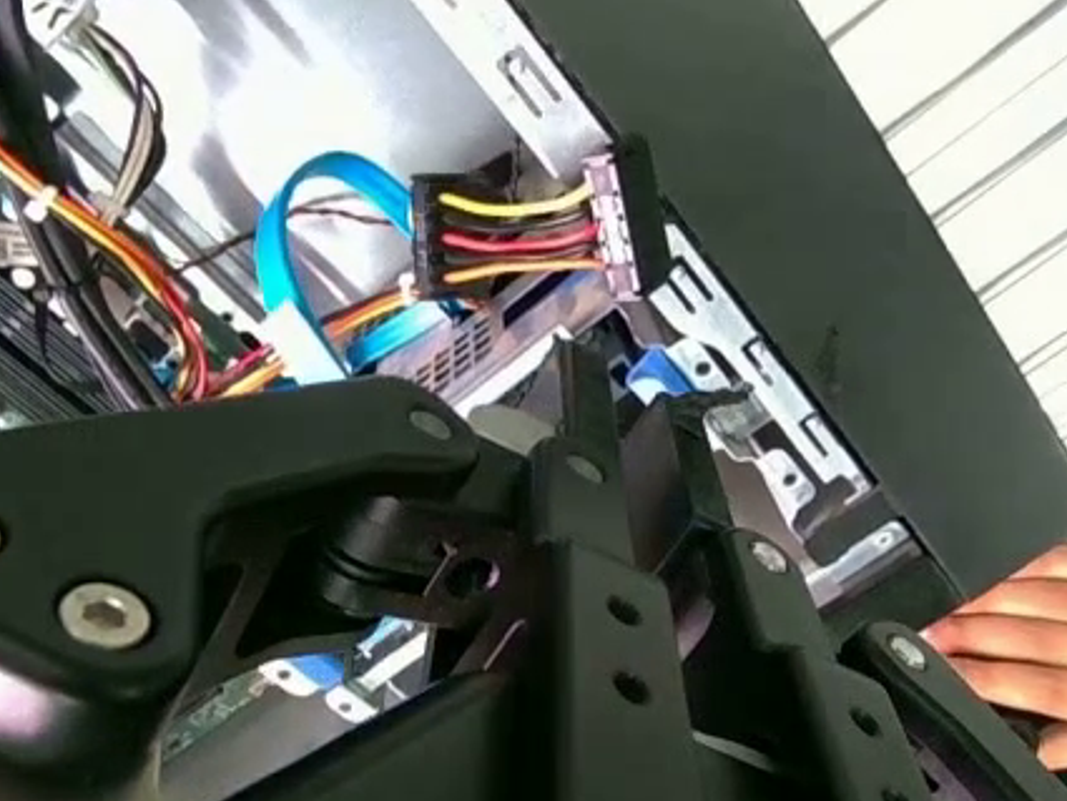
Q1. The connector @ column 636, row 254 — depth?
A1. Approximately 16.1 cm.

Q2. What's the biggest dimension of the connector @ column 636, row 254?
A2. Approximately 2.3 cm.

